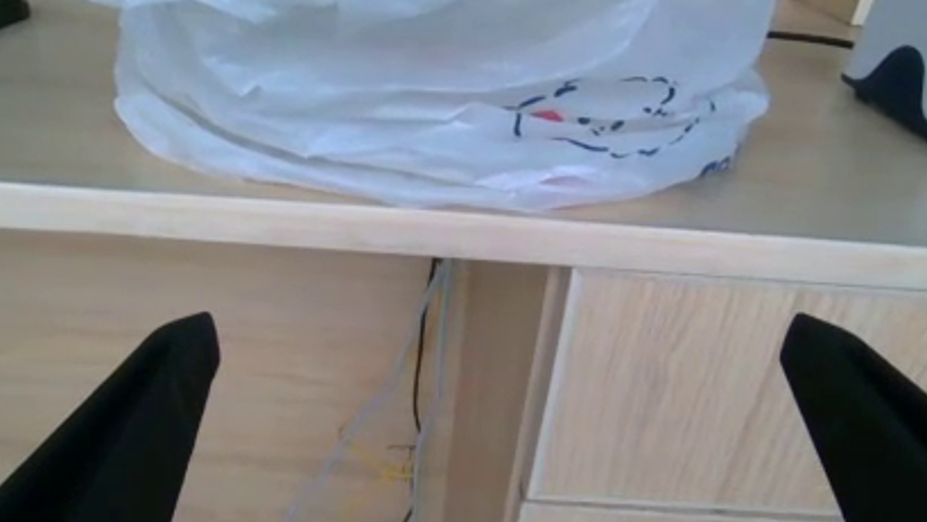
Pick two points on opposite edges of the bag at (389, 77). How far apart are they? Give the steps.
Actual size ≈ 25.8 cm
Edges: (116, 77), (756, 77)
Size in pixels = 756 - 116 = 640 px
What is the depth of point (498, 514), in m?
0.406
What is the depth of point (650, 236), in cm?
27.3
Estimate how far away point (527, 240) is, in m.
0.276
